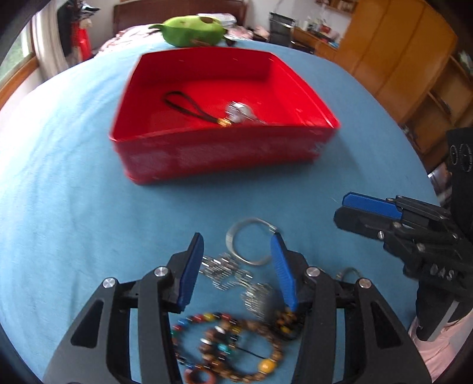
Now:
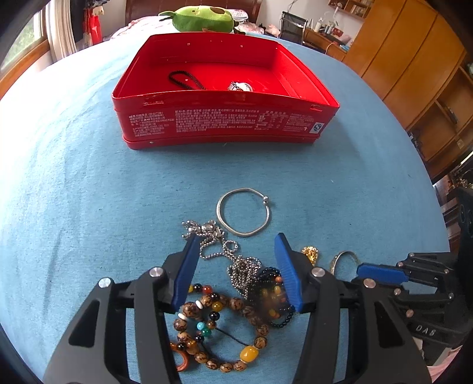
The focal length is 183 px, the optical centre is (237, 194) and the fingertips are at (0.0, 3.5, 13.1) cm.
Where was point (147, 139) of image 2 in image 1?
[150, 175]
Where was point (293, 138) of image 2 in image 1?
[294, 158]
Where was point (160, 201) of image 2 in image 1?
[172, 239]
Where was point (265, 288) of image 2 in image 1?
[277, 310]
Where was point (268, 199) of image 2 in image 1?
[274, 227]
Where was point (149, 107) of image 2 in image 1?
[150, 147]
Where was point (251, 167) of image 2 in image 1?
[256, 196]
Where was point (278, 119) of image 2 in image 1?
[280, 146]
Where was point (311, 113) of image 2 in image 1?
[312, 136]
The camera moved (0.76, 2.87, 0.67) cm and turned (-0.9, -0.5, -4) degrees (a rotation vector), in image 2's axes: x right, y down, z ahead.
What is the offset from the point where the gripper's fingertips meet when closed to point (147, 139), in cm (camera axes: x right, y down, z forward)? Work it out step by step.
Match in image 1: (150, 175)
Lens distortion: too large to triangulate
Depth ≈ 16.3 cm
Right of the camera ≈ -9.2 cm
Down from the camera ≈ -5.6 cm
From the fingertips = (right, down, depth) - fingertips = (-9.2, -5.6, 16.3) - (0.0, 3.5, 13.1) = (-9.2, -9.1, 3.2) cm
Between the fingers? no
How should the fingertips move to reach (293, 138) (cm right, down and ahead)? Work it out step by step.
Match in image 1: (294, 158)
Lens distortion: too large to triangulate
Depth ≈ 21.5 cm
Right of the camera ≈ 7.0 cm
Down from the camera ≈ -7.1 cm
From the fingertips = (right, down, depth) - fingertips = (7.0, -7.1, 21.5) - (0.0, 3.5, 13.1) = (7.0, -10.6, 8.4) cm
Between the fingers? no
